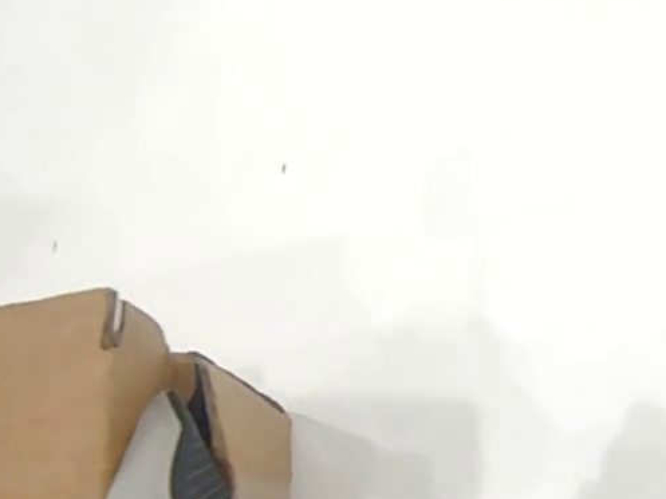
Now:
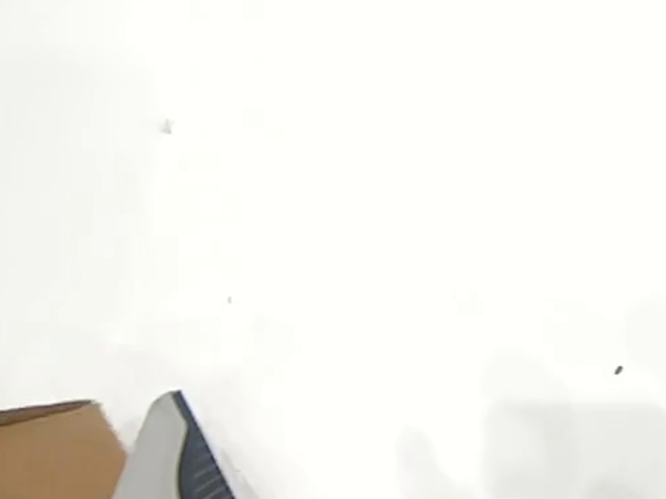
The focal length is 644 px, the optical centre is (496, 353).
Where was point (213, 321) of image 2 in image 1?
[256, 188]
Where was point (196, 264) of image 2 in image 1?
[243, 112]
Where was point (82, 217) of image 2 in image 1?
[83, 3]
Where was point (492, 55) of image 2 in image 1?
[654, 1]
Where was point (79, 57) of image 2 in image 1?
out of view
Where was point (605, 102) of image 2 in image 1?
out of view
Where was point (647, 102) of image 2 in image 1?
out of view
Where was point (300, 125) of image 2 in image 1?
out of view
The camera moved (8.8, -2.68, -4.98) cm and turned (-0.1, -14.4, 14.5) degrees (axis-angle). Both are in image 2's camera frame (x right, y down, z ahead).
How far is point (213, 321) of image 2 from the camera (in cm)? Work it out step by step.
In image 1: (256, 188)
Lens distortion: too large to triangulate
Depth by eye ≈ 28.0 cm
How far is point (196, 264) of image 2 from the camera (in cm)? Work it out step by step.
In image 1: (243, 112)
Lens distortion: too large to triangulate
Depth by eye ≈ 28.9 cm
